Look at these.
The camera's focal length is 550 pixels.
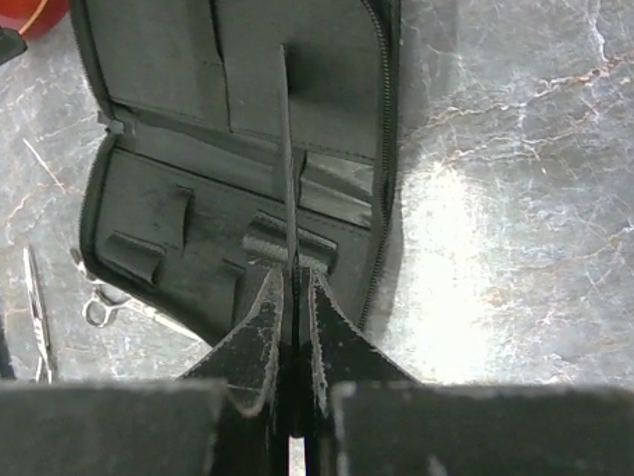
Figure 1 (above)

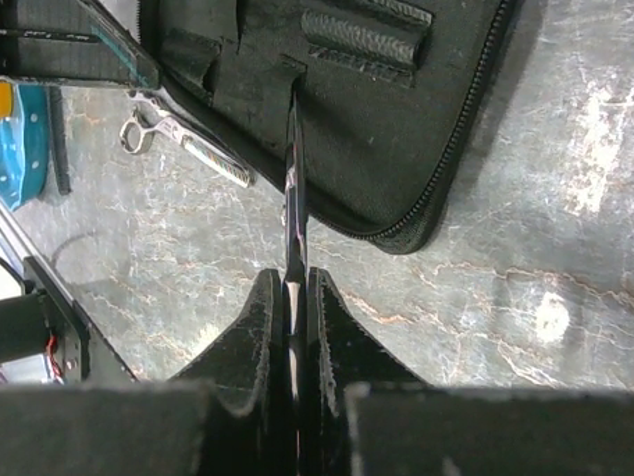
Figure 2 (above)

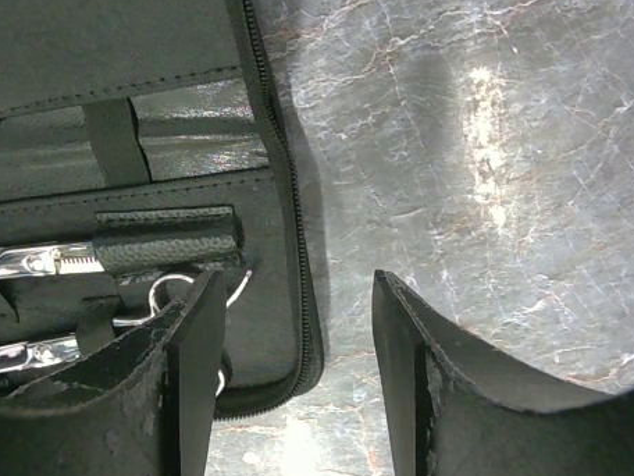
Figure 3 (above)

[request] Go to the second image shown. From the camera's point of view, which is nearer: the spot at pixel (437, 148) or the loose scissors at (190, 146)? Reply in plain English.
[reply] The closer one is the spot at pixel (437, 148).
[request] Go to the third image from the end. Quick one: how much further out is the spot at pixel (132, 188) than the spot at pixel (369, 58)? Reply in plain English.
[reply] Close to 12.6 cm.
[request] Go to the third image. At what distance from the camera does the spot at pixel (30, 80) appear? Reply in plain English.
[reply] Estimated at 17.5 cm.
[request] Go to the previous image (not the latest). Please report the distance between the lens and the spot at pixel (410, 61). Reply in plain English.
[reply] 17.0 cm, roughly.
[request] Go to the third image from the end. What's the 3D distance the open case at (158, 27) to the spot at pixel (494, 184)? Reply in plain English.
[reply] 20.1 cm
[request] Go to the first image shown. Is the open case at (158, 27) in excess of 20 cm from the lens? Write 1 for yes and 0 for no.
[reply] 1
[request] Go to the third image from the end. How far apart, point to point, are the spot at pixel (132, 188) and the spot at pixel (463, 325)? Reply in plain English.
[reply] About 22.6 cm.
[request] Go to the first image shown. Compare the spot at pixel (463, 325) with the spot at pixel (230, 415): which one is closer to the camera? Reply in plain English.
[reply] The spot at pixel (230, 415) is closer to the camera.
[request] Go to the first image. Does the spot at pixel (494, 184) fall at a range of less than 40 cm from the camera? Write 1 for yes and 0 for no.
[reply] 1
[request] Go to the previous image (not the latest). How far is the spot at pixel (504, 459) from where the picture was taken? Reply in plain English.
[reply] Roughly 3.2 cm.
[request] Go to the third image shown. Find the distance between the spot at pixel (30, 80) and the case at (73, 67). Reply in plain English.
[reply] Somewhere around 1.7 cm.
